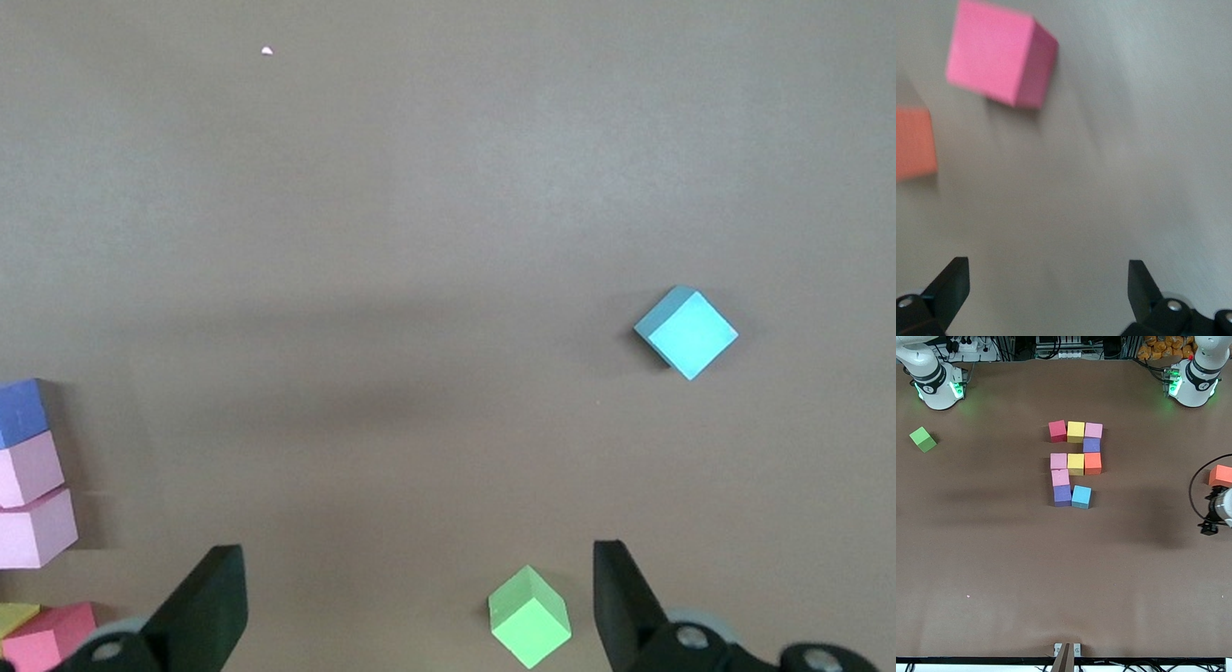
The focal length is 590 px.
Prompt: What's the distance to the point at 462,0 from the camera position?
Response: 54.9cm.

Prompt: How far back from the lens is the green cube near 529,618?
Response: 59.8cm.

Prompt: distance camera the loose light blue block near 685,334
Response: 53.4cm.

